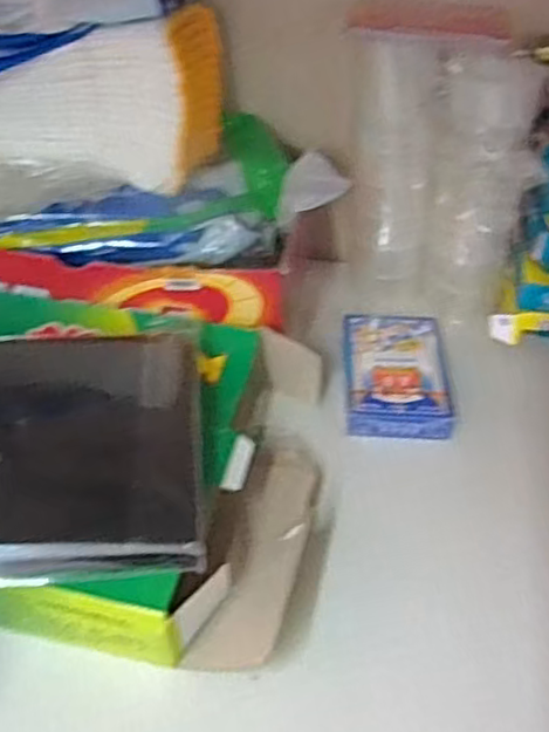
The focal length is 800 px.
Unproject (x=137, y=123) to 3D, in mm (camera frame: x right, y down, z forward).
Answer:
(-82, -144, 460)

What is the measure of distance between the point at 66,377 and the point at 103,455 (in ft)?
0.200

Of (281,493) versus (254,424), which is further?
(254,424)

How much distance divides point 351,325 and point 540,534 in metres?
0.173

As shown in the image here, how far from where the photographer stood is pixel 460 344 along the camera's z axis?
52.6 cm

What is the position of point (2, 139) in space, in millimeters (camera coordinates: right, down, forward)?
(-169, -140, 475)

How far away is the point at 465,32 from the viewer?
0.437 metres

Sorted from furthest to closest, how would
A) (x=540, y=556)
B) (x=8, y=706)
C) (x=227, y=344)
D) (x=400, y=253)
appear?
(x=400, y=253)
(x=227, y=344)
(x=540, y=556)
(x=8, y=706)

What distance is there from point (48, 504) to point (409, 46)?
37.1 centimetres

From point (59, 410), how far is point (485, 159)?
12.74 inches

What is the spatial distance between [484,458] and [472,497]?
3.0cm

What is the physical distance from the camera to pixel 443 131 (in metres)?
0.482

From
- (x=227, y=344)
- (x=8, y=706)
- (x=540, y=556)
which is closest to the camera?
(x=8, y=706)

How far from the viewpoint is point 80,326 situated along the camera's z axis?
49.0cm

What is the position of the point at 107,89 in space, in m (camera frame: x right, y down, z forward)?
(-0.098, -0.161, 0.447)

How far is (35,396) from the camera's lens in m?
0.536

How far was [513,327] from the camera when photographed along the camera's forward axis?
53.1 centimetres

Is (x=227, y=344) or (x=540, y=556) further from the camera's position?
(x=227, y=344)

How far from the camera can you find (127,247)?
483 mm

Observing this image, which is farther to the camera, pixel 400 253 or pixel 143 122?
pixel 400 253

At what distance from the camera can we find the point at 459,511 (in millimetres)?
441

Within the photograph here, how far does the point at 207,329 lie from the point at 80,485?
0.531 ft

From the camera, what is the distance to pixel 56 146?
0.470 meters
